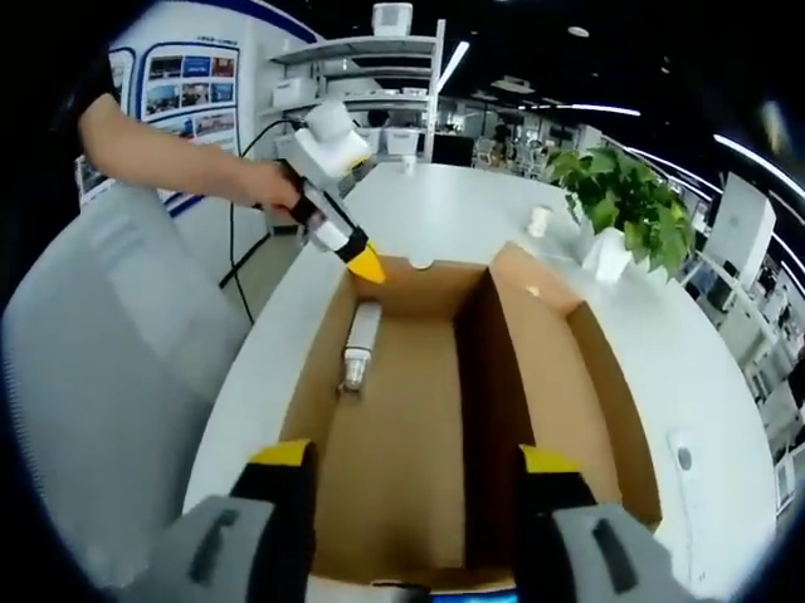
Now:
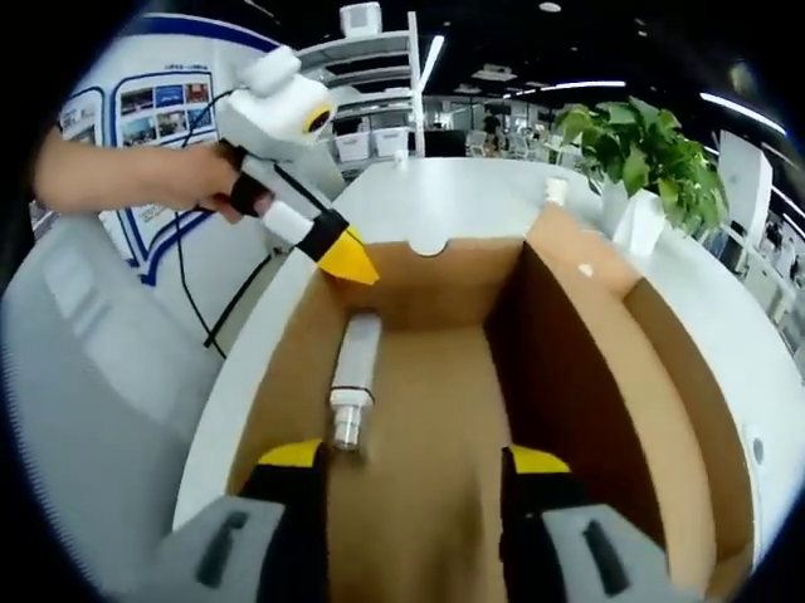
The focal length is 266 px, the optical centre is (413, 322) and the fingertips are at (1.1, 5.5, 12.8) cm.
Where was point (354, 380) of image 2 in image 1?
[361, 343]
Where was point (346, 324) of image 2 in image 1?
[357, 306]
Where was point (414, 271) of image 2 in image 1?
[409, 278]
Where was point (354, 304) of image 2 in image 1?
[363, 293]
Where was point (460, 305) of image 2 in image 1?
[438, 305]
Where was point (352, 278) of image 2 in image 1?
[367, 277]
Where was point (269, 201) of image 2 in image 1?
[320, 219]
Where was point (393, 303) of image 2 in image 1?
[390, 296]
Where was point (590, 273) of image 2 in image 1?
[536, 293]
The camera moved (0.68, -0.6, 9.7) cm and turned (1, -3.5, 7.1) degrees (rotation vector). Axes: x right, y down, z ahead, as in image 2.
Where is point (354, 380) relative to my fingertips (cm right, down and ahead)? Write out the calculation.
In image 1: (361, 343)
Lens distortion: small
Without the rotation = (361, 343) rotated by (-1, 3.5, -7.1) degrees = (381, 353)
Parallax in x = 381 - 354 = 27 px
Pixels from centre = 381 - 413 = -32 px
Depth = (focal length × move right - pixels from centre × move ahead) / parallax = (266 × 0.68 - (-32) × 9.7) / 27 = (180.88 - (-310.4)) / 27 = 491.28 / 27 = 18.2 cm
Right of the camera ≈ -4.2 cm
Down from the camera ≈ 4.0 cm
From the fingertips = (right, down, depth) - fingertips = (-4.2, 4.0, 18.2) - (1.1, 5.5, 12.8) = (-5.3, -1.5, 5.4) cm
Would closing now pinch that exact spot? no
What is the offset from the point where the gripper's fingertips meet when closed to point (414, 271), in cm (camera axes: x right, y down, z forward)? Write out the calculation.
In image 1: (409, 278)
Lens distortion: too large to triangulate
Depth by eye ≈ 20.3 cm
Right of the camera = (x - centre x) × depth / focal length = (414 - 413) × 20.3 / 266 = 0.1 cm
Down from the camera = (y - centre y) × depth / focal length = (271 - 322) × 20.3 / 266 = -3.9 cm
From the fingertips = (right, down, depth) - fingertips = (0.1, -3.9, 20.3) - (1.1, 5.5, 12.8) = (-1.0, -9.4, 7.5) cm
Would closing now pinch that exact spot? no
